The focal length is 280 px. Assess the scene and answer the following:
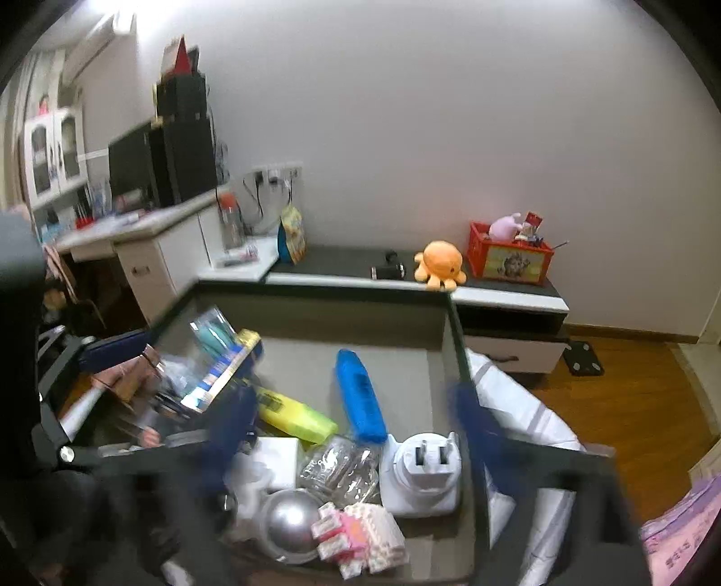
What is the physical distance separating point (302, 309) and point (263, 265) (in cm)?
82.2

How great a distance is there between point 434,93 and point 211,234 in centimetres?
107.3

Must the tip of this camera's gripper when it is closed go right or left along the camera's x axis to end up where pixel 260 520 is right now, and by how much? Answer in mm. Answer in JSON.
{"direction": "left", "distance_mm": 48}

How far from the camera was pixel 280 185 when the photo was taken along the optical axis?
109.3 centimetres

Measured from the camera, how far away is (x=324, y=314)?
0.887ft

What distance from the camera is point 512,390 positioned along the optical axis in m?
0.212

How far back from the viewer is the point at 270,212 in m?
1.172

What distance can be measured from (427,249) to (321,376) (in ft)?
2.620

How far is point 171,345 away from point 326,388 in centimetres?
16.4

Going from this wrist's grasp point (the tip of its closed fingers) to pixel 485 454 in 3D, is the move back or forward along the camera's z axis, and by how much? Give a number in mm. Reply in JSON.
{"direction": "back", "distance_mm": 51}

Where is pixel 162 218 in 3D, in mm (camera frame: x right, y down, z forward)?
(-666, -314, 759)

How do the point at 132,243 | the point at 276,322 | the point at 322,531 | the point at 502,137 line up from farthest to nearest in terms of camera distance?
the point at 502,137, the point at 132,243, the point at 276,322, the point at 322,531

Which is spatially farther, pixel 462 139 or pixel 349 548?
pixel 462 139

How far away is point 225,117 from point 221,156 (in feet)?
0.642

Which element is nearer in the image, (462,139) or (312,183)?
(462,139)

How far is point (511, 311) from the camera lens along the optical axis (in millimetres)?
864

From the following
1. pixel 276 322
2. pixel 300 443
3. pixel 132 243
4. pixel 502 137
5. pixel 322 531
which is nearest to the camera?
pixel 322 531

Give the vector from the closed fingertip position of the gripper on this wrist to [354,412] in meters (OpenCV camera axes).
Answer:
(-0.001, 0.024, 0.028)

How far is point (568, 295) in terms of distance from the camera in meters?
1.148

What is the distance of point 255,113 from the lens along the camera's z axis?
92.4 cm

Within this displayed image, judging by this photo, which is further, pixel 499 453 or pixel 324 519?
pixel 324 519

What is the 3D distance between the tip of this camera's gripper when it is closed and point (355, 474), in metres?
0.063

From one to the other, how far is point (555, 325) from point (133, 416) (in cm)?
118.0

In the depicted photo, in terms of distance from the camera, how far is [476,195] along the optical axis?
3.278 feet

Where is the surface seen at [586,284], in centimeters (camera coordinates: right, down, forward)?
(122.4, -13.3, 109.0)

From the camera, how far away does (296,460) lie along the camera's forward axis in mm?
151

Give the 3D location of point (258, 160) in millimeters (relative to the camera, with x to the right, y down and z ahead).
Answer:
(-425, -657, 1053)
